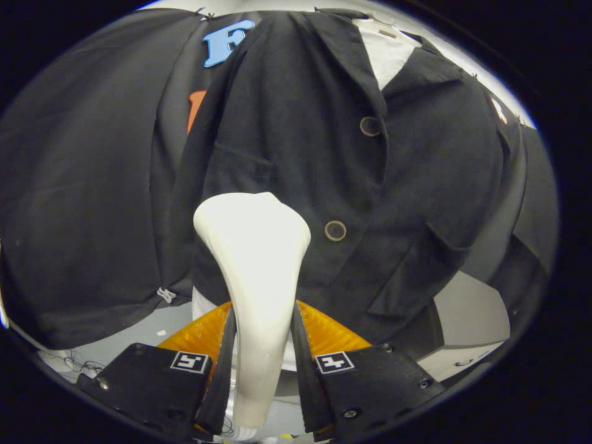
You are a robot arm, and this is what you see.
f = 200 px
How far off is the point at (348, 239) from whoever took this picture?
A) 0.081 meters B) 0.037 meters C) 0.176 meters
C)
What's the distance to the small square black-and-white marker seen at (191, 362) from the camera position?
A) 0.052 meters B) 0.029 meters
A)
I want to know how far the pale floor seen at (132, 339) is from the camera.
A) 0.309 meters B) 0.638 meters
B)
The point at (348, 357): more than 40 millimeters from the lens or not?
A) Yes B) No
A)
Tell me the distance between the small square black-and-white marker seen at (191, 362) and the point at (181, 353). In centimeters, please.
0.8 centimeters.
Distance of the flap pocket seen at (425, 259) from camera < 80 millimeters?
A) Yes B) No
B)
